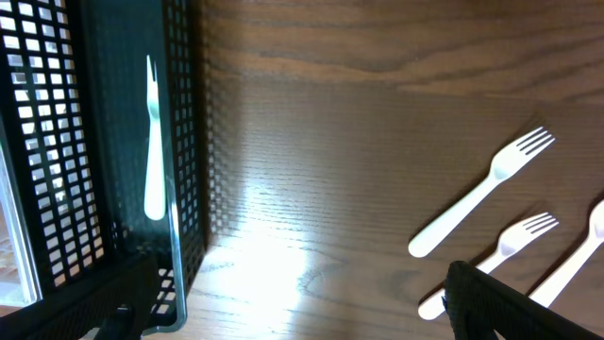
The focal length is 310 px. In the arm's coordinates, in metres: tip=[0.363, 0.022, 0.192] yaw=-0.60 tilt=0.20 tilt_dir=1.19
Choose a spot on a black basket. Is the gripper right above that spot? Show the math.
Black basket: pixel (78, 43)
Where the gripper would land: (309, 155)
Error right in the image ≈ -0.206 m
Error up in the image ≈ 0.100 m
Image right, in the arm's axes = (cos(yaw), sin(yaw)) = (cos(-0.60), sin(-0.60)) = (0.825, -0.565)
Image up, in the arm's axes = (-sin(yaw), cos(yaw)) = (0.565, 0.825)
Move = error right × image right + error up × image up = -0.206 × (0.825, -0.565) + 0.100 × (0.565, 0.825) = (-0.113, 0.199) m
New position = tip + move = (0.363, 0.022) + (-0.113, 0.199) = (0.250, 0.221) m
Distance to move = √((-0.113)² + 0.199²) = 0.229 m
Lined up (within 0.02 m)? 0.229 ≥ 0.02, so no
